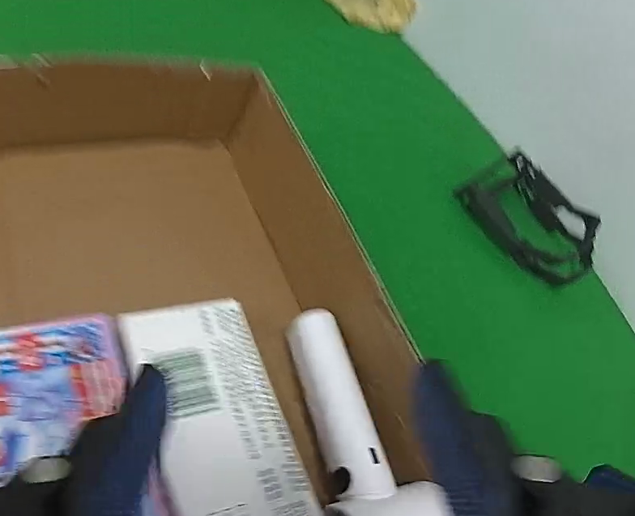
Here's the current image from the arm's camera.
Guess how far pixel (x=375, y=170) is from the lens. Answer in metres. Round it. roughly 0.42 m
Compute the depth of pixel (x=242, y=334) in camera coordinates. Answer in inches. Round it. roughly 9 in
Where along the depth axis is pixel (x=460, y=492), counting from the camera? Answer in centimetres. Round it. roughly 8 cm
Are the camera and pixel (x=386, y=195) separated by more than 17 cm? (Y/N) Y
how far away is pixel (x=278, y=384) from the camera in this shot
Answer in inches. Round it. roughly 10 in
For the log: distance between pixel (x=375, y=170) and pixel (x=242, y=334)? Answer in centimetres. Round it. roughly 25 cm
